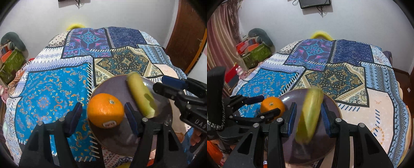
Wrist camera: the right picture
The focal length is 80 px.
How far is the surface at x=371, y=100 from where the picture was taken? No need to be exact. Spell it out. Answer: Six inches
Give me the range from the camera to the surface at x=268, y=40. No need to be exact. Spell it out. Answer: Forty-five inches
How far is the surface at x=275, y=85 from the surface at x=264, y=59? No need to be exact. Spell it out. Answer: Fifty-one inches
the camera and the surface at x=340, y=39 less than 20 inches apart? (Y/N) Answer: N
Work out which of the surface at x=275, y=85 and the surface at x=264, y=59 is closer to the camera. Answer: The surface at x=275, y=85
